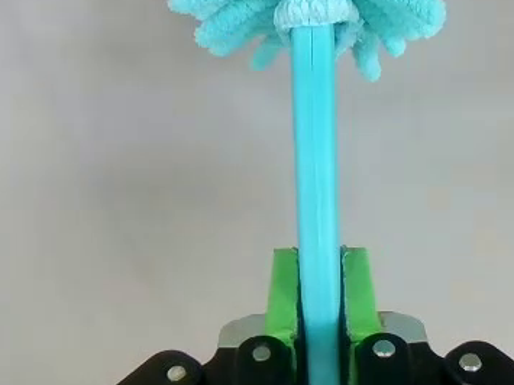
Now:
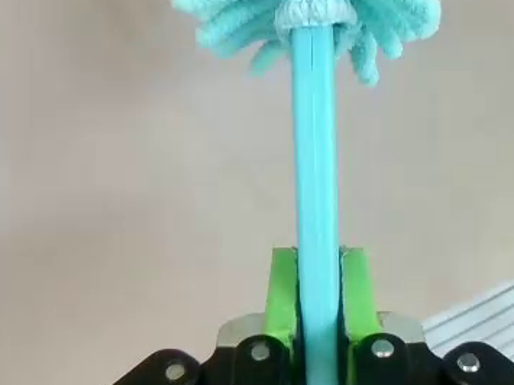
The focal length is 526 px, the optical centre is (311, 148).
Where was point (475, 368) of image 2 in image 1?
on the gripper
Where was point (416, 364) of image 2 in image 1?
on the gripper
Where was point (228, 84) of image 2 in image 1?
[159, 213]
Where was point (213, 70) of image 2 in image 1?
[146, 195]
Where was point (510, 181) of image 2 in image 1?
hidden
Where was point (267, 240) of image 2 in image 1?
hidden
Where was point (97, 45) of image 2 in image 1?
[31, 147]
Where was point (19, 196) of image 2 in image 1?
out of view
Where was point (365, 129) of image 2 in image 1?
hidden
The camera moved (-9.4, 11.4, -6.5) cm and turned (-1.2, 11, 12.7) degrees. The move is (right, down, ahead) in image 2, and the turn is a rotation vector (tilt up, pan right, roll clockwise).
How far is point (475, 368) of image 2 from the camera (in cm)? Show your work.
In image 1: it moves with the camera, so can't triangulate
Depth by eye: about 9.7 cm
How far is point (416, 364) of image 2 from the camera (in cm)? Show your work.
In image 1: it moves with the camera, so can't triangulate
Depth by eye: about 10.2 cm
